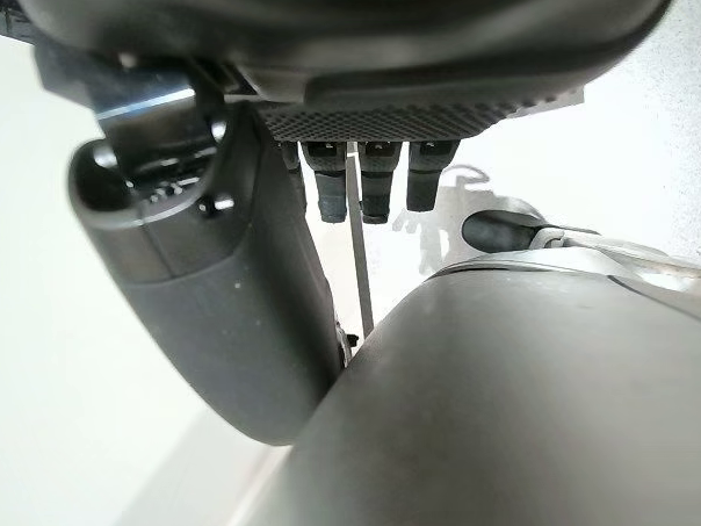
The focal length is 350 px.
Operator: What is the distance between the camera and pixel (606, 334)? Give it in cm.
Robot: ~8.7 cm
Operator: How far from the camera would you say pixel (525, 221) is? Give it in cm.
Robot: ~56.2 cm
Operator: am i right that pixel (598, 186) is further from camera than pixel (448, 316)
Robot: Yes
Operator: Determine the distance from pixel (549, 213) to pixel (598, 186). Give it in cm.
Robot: ~7.7 cm
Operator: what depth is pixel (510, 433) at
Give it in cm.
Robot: ~6.0 cm
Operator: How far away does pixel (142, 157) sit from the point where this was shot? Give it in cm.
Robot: ~5.1 cm
